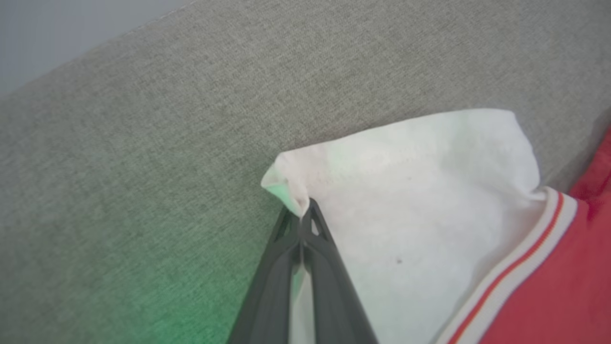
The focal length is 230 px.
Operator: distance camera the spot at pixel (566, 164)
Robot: Close to 135 mm.
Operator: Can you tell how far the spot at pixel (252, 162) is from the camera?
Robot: The camera is 94 mm from the spot at pixel (252, 162).
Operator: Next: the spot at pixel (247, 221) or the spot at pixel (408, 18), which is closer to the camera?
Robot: The nearer one is the spot at pixel (247, 221).
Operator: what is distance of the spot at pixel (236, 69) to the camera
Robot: 97 mm or so.
